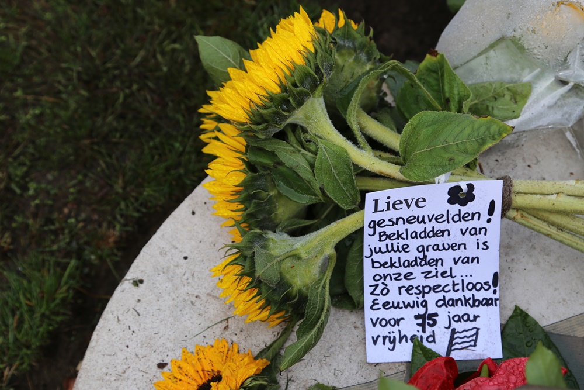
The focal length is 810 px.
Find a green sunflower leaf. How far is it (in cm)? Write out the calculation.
Pixel: (311, 319)
Edge pixels: (289, 367), (336, 255)
Span in pixels = sqrt((336 - 289)^2 + (367 - 255)^2) = 121 px
Physical span: about 9.3 cm
Distance = focal length * physical span / span in pixels = 810 * 9.3 / 121 = 62.3 cm
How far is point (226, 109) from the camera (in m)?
0.599
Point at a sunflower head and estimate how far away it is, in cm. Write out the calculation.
Pixel: (275, 77)
Edge pixels: (229, 120), (321, 35)
Span in pixels = sqrt((321 - 229)^2 + (120 - 35)^2) = 125 px
Physical span: about 9.2 cm
Distance = focal length * physical span / span in pixels = 810 * 9.2 / 125 = 59.6 cm
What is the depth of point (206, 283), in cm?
72.3
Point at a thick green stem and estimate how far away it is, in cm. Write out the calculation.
Pixel: (332, 135)
Edge pixels: (300, 108), (410, 180)
Span in pixels = sqrt((410 - 300)^2 + (180 - 108)^2) = 131 px
Physical span: about 10.2 cm
Distance = focal length * physical span / span in pixels = 810 * 10.2 / 131 = 63.1 cm
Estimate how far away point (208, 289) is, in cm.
72.0
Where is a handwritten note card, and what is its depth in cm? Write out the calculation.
Pixel: (433, 271)
Edge pixels: (407, 361), (442, 183)
Span in pixels = sqrt((442 - 407)^2 + (361 - 183)^2) = 181 px
Physical span: about 14.9 cm
Distance = focal length * physical span / span in pixels = 810 * 14.9 / 181 = 66.7 cm
